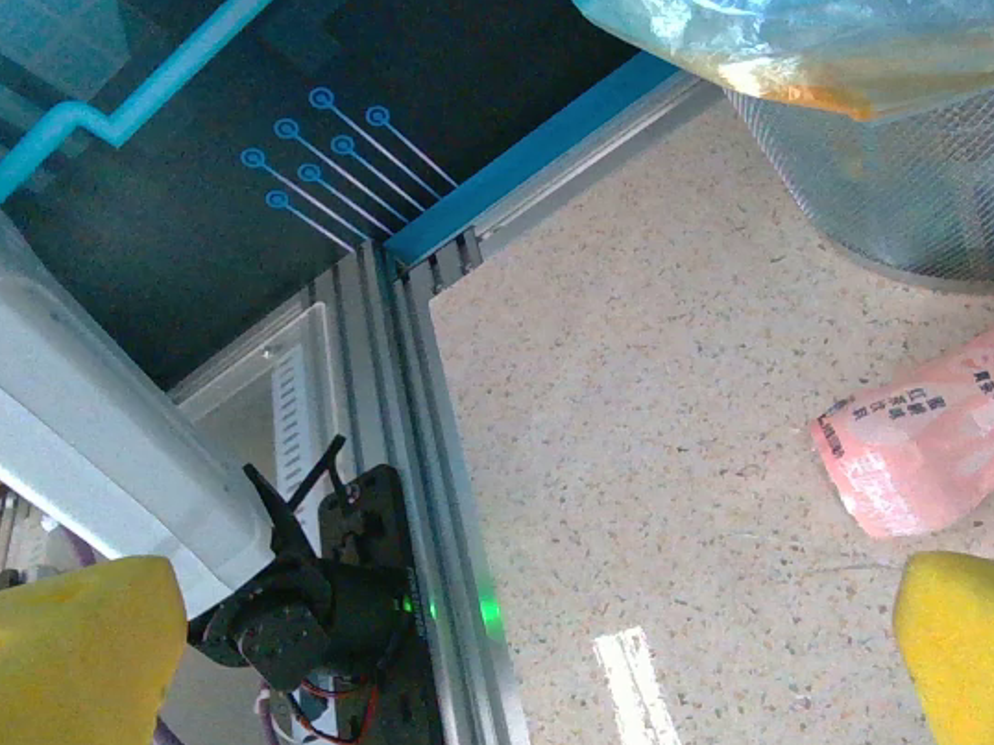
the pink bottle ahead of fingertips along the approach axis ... 16 centimetres
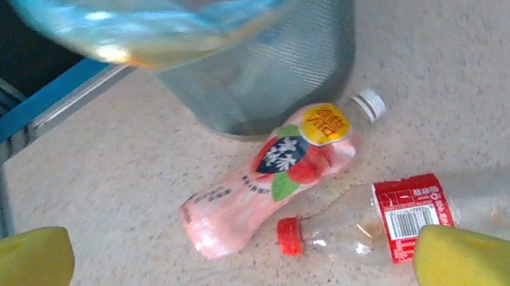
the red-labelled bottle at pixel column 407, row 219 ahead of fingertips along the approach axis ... 14 centimetres
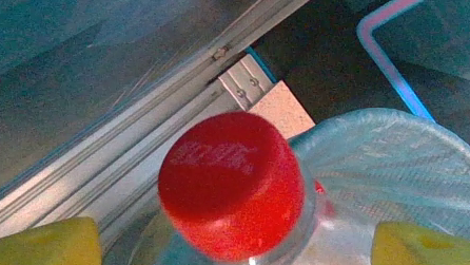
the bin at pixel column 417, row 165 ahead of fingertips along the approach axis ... 14 centimetres
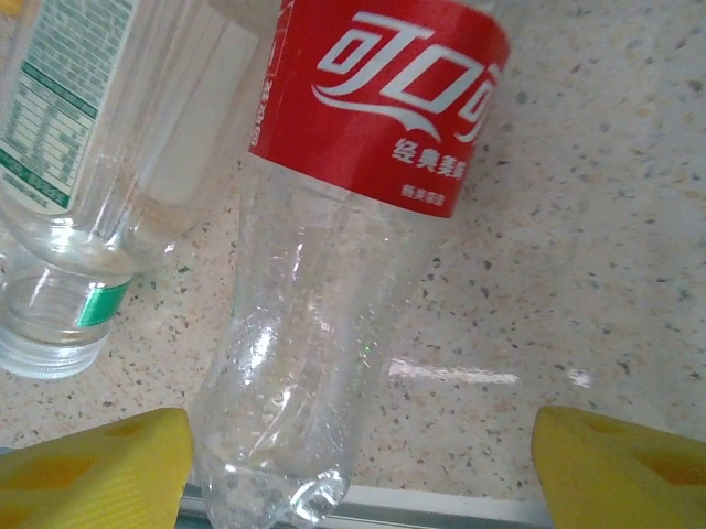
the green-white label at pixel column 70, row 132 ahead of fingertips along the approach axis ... 5 centimetres
